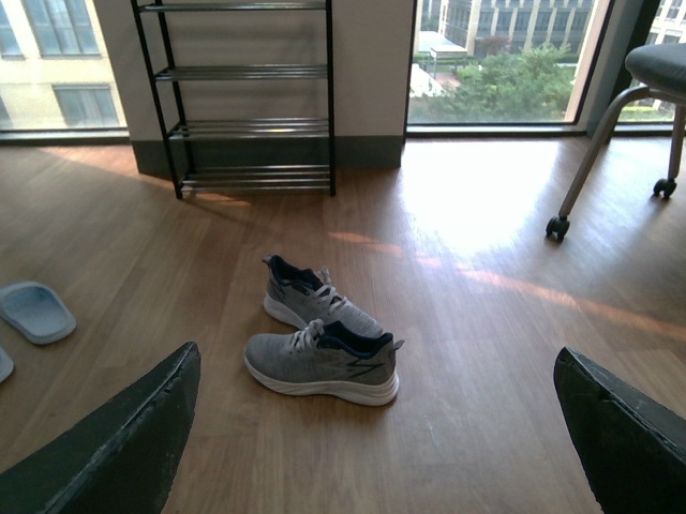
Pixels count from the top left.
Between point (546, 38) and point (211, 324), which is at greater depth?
point (546, 38)
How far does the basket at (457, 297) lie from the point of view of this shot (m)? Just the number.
Not in this picture.
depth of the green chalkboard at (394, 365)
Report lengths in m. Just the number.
No green chalkboard in view.
